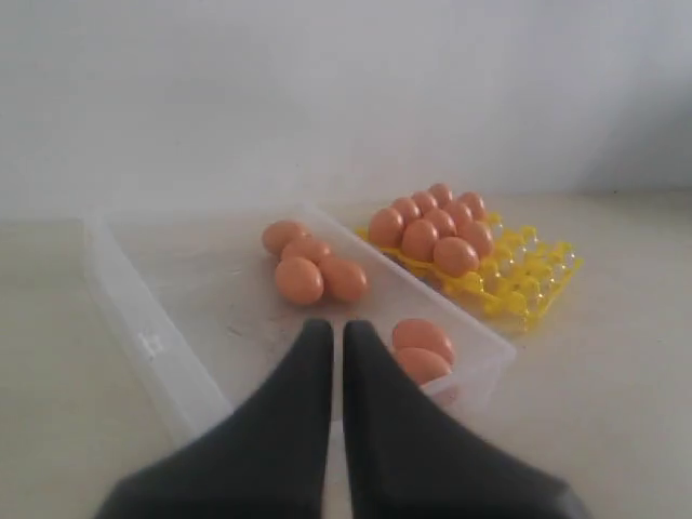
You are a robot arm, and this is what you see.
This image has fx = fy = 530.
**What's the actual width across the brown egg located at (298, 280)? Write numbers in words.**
Five centimetres.

